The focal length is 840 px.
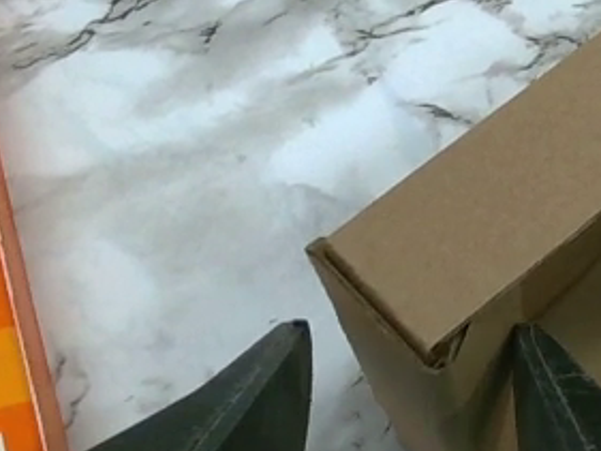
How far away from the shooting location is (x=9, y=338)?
0.553ft

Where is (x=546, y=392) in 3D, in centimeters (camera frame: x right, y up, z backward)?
(3.2, -2.2, -10.5)

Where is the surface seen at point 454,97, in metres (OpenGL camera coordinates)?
(0.041, 0.035, -0.223)

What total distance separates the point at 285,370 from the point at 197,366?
7.2 centimetres

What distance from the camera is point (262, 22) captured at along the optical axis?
0.23 m

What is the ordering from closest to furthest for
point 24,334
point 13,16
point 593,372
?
point 24,334 < point 593,372 < point 13,16

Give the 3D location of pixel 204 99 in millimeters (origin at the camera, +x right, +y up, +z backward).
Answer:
(-24, 32, -220)

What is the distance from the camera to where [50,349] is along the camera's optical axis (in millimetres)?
193

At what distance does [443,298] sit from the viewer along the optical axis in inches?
4.34

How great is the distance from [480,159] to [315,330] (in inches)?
3.35

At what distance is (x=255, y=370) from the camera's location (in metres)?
0.12

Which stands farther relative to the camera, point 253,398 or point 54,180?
point 54,180

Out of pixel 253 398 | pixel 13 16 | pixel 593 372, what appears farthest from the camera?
pixel 13 16

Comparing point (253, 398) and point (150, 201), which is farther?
point (150, 201)

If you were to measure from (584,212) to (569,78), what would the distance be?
0.03 m

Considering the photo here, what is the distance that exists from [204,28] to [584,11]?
0.356 ft

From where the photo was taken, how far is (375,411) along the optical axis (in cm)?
18.7

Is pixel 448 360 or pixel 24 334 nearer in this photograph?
pixel 448 360

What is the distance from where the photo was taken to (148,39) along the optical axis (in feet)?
0.75

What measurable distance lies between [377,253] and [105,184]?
10.9 cm

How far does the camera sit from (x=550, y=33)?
23.3cm

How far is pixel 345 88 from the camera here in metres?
0.22

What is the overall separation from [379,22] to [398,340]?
0.14 meters
